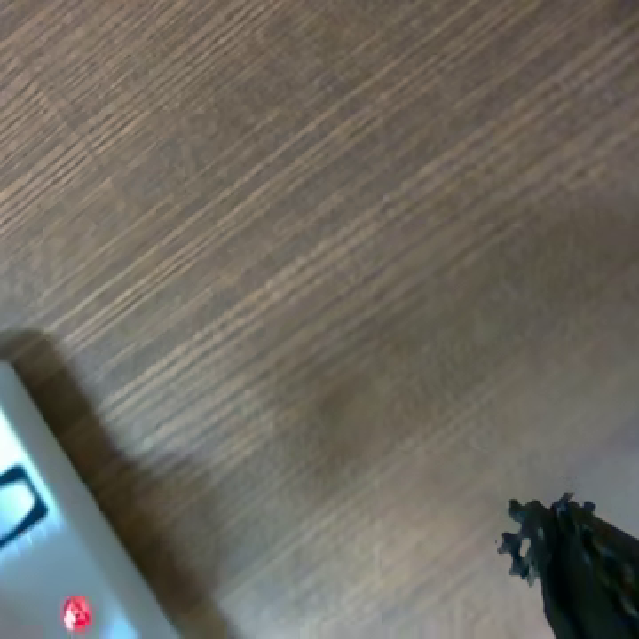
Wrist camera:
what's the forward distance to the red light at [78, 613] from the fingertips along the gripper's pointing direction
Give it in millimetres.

approx. 22 millimetres

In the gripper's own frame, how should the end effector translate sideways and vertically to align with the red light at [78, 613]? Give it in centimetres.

left: 4.4 centimetres and down: 4.9 centimetres

